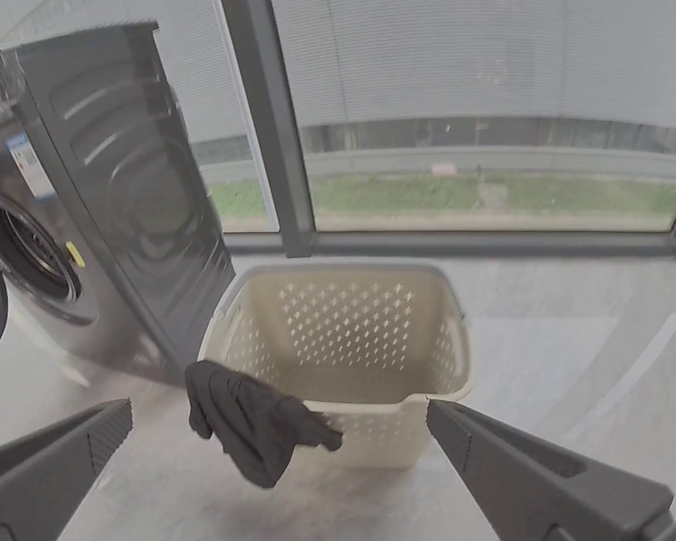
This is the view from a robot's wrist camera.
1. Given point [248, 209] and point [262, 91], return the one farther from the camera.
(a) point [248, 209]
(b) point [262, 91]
a
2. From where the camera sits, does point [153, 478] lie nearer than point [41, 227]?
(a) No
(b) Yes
a
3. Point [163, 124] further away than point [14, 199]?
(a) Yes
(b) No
a
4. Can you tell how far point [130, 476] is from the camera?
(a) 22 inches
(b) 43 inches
a
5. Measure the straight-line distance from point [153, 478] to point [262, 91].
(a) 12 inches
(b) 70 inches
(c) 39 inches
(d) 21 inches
c
